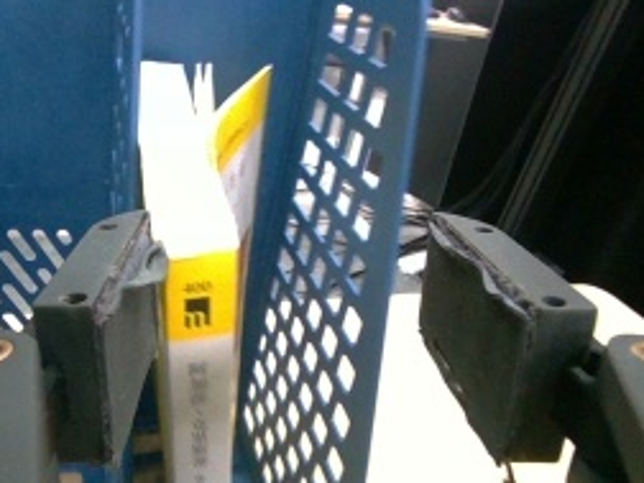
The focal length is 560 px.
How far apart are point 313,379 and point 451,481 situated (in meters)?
0.17

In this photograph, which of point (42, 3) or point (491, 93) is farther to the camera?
point (491, 93)

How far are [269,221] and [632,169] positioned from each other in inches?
55.05

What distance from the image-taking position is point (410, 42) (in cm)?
17.2

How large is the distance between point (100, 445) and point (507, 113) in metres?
1.72

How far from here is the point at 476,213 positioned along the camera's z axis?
6.038 feet

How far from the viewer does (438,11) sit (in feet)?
5.82

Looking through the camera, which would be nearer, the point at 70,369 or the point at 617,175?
the point at 70,369

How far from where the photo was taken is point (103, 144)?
0.23 metres

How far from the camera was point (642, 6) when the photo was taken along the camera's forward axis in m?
1.33

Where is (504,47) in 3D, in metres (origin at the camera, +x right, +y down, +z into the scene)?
(0.478, -0.515, 1.559)

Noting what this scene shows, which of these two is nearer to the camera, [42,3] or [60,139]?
[42,3]

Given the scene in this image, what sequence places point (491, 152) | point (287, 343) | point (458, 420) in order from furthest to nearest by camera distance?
point (491, 152), point (458, 420), point (287, 343)

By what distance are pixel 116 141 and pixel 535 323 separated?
16.6cm

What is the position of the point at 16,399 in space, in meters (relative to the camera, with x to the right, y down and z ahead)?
(-0.036, 0.018, 0.060)

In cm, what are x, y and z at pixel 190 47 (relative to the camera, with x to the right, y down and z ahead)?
(-5.5, -8.0, 22.7)

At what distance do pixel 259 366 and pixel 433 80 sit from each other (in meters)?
1.70

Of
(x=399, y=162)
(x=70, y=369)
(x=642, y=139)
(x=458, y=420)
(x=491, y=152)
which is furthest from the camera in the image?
(x=491, y=152)

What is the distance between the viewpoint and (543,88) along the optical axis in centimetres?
157.5

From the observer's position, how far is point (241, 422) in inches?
12.93

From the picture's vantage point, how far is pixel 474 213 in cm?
185.5

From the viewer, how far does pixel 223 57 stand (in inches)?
9.17

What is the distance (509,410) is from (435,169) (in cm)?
189.9
